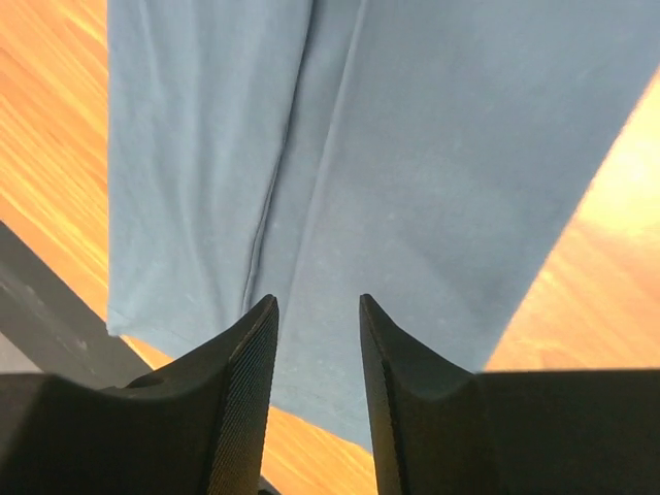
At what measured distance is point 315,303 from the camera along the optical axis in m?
0.250

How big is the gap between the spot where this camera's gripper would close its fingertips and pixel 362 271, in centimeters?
8.4

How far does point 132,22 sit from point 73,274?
19.9cm

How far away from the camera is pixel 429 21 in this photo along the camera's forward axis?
0.552ft

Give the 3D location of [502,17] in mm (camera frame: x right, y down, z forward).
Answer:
(67, -92, 159)

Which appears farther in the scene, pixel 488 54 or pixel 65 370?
pixel 65 370

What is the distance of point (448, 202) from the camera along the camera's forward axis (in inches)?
7.78

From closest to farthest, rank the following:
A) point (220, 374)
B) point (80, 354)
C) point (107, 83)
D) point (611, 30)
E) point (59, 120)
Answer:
1. point (220, 374)
2. point (611, 30)
3. point (107, 83)
4. point (59, 120)
5. point (80, 354)

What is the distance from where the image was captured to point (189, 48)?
0.683ft

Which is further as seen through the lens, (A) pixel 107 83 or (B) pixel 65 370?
(B) pixel 65 370

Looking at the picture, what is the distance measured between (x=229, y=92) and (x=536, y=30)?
144 millimetres

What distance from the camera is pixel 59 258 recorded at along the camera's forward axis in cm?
31.4

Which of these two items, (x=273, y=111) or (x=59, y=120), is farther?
(x=59, y=120)

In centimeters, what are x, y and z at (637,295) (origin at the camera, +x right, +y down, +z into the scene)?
(14.2, 2.1, 18.7)

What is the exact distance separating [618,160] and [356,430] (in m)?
0.225

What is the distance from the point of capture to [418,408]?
44 mm

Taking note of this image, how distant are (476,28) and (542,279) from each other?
0.389ft

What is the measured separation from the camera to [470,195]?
19.2cm

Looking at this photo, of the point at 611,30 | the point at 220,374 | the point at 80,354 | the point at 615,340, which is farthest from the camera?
the point at 80,354

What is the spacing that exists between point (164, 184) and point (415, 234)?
0.507ft

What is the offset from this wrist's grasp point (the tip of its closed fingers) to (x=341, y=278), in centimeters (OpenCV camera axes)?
(1.1, -0.3, 8.7)

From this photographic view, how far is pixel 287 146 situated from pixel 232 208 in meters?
0.054

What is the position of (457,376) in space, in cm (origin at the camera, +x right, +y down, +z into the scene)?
(2.3, 2.3, 7.5)

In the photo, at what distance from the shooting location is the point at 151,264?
28.3 cm

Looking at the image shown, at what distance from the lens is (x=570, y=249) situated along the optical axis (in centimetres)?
18.8

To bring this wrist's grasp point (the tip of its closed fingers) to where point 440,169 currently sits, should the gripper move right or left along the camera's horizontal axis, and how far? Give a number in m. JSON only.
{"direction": "right", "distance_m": 0.056}

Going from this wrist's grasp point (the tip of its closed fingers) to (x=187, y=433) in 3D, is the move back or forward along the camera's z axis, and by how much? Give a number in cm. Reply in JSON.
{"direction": "back", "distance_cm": 9.0}
